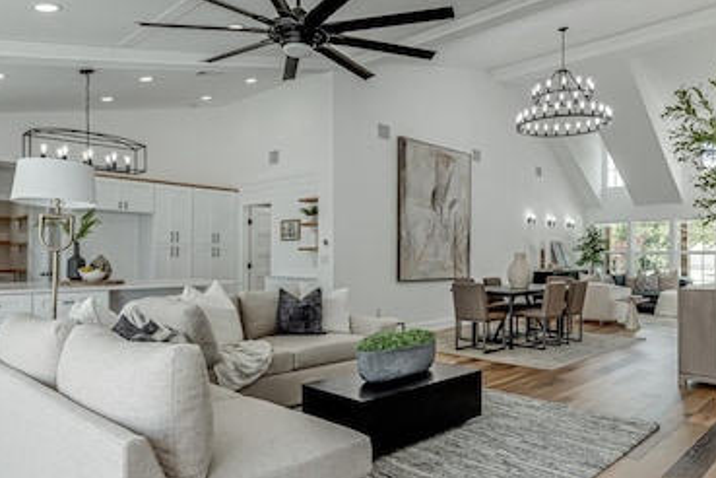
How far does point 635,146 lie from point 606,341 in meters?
5.36

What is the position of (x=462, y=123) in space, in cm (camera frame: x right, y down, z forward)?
(173, -188, 911)

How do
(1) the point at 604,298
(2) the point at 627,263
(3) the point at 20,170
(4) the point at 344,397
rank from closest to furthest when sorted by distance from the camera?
1. (4) the point at 344,397
2. (3) the point at 20,170
3. (1) the point at 604,298
4. (2) the point at 627,263

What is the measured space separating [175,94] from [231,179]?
1770 mm

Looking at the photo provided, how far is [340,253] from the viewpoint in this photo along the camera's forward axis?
7096 mm

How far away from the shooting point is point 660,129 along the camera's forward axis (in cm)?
1050

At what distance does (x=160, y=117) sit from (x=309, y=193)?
9.08 feet

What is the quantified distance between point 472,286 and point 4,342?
486 cm

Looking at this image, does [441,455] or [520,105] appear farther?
[520,105]

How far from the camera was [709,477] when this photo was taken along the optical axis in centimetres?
278

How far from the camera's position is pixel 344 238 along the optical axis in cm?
715

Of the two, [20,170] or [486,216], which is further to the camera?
[486,216]

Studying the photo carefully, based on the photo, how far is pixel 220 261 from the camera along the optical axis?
8.73m

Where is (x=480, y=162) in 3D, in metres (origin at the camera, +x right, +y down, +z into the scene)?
(2.12, -1.31, 9.55)

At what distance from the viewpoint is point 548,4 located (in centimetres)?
485

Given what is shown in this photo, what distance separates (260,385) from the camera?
3859 mm

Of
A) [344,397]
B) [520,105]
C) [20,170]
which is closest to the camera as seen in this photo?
[344,397]

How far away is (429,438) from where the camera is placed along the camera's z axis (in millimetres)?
3400

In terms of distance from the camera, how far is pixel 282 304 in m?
4.76

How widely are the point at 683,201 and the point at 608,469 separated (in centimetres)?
1106

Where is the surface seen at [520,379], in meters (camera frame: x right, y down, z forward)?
(1.51, 1.29, 5.02)

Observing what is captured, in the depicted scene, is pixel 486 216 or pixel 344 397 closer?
pixel 344 397

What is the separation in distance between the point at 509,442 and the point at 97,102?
648cm
